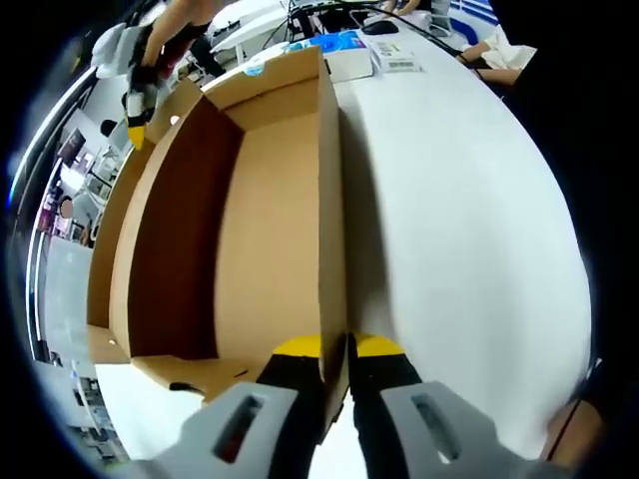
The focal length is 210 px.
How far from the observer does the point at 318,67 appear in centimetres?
16.7

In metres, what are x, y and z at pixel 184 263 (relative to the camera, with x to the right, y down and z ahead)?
(-0.149, 0.021, 0.170)

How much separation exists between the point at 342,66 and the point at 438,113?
154 millimetres

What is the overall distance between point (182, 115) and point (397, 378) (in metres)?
0.347

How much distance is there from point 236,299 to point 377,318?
12.8cm

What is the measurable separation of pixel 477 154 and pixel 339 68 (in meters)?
0.223

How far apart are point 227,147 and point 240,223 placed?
11.9cm

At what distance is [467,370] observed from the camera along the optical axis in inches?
4.65

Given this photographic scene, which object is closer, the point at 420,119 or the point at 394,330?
the point at 394,330

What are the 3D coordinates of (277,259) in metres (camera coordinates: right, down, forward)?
(-0.050, 0.015, 0.180)

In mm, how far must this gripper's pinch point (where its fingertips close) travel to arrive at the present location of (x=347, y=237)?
76

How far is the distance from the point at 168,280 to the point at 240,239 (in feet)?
0.283

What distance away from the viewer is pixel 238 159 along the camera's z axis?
0.239 m

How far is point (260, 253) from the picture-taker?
0.609ft

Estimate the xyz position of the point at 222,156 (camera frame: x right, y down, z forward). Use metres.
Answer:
(-0.143, -0.110, 0.226)

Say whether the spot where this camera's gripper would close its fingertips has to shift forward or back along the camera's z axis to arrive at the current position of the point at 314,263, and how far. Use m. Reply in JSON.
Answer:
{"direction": "forward", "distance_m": 0.047}

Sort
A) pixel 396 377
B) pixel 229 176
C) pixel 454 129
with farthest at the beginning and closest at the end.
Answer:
pixel 229 176 > pixel 454 129 > pixel 396 377

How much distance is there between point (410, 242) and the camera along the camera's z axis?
0.163 m

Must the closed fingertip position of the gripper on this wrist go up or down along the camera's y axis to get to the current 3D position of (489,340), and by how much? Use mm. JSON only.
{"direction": "down", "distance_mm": 28}

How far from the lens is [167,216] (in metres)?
0.155

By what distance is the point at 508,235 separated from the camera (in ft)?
0.466

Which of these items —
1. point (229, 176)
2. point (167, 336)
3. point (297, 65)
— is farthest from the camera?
point (229, 176)

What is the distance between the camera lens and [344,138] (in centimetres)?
21.3

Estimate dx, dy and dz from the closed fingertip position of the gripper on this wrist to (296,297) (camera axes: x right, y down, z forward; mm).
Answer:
(-29, -5, 42)

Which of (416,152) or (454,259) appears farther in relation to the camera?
(416,152)

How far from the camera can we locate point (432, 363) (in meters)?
0.128

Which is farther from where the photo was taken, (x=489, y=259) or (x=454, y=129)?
(x=454, y=129)
